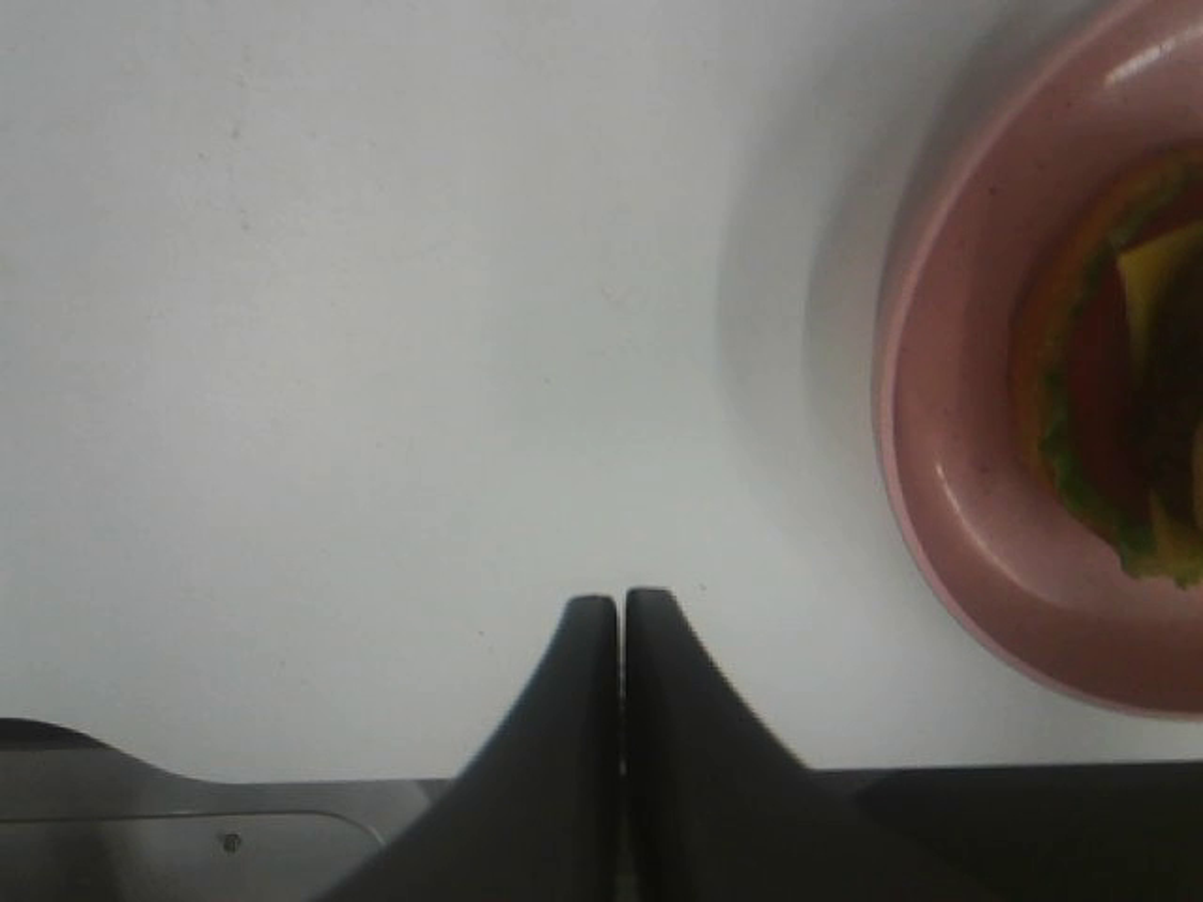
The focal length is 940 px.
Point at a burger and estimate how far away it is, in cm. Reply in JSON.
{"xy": [1119, 376], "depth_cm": 23.5}
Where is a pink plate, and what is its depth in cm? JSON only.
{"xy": [940, 433], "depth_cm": 25.0}
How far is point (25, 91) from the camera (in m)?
0.22
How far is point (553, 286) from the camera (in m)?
0.24
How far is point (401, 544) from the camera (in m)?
0.25
